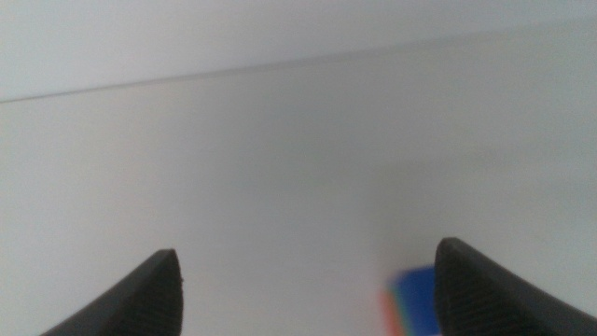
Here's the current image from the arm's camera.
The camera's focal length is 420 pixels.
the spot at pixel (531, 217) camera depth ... 49.8 centimetres
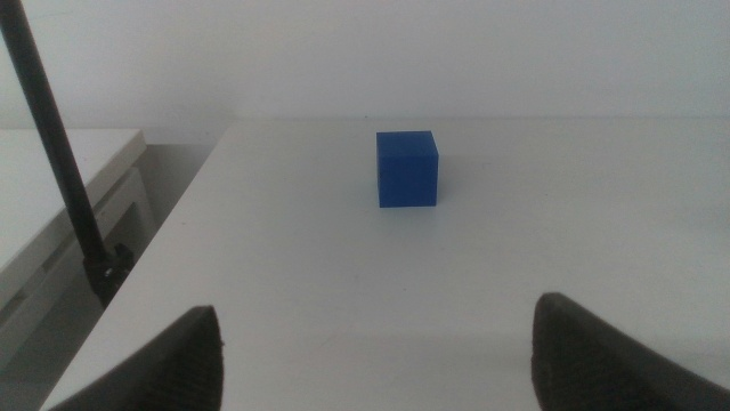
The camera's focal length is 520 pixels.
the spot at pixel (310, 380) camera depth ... 29.9 centimetres
